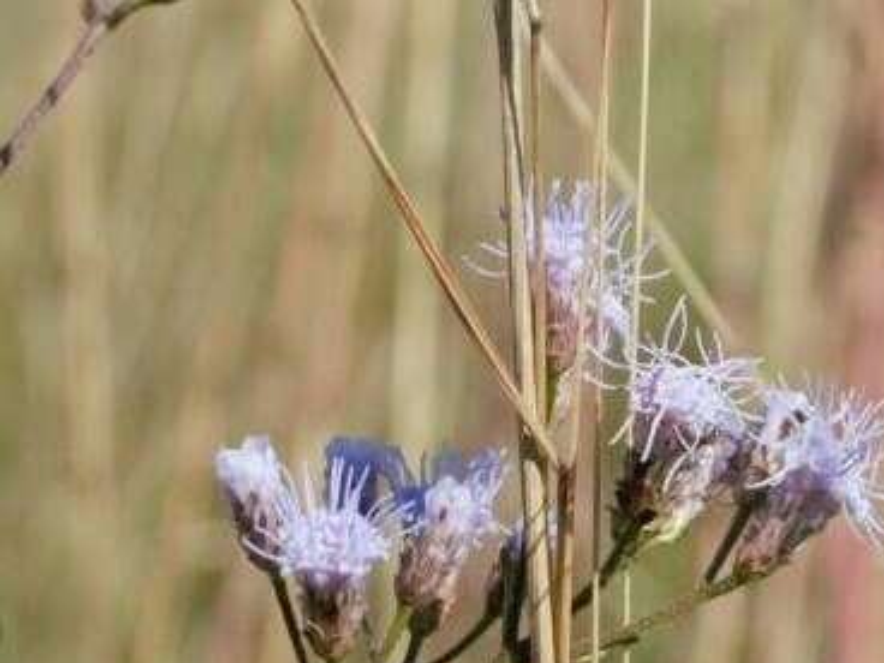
Input: how far away is the white fluffy flower head located at 580,270 from the camera in this shot
Use inches. Number only.
Output: 8.5
Input: How far from the feathery floret located at 681,431 is the white fluffy flower head located at 580,270, in inches? Number only.
Output: 0.5
Input: How long is it, the feathery floret located at 681,431, in inches? Number only.
Output: 0.5
